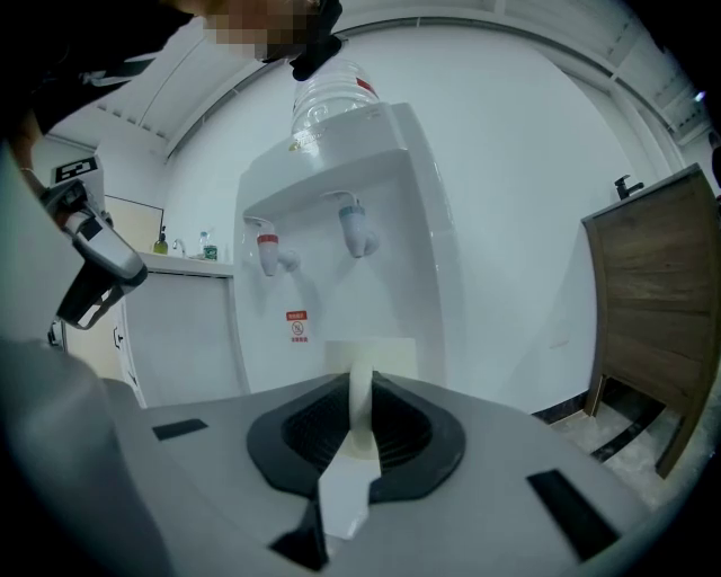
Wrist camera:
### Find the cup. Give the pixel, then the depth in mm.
I don't see any cup in this image.

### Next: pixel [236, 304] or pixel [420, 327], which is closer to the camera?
Pixel [420, 327]

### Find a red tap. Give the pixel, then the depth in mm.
[268, 250], 181mm

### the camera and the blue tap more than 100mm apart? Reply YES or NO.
YES

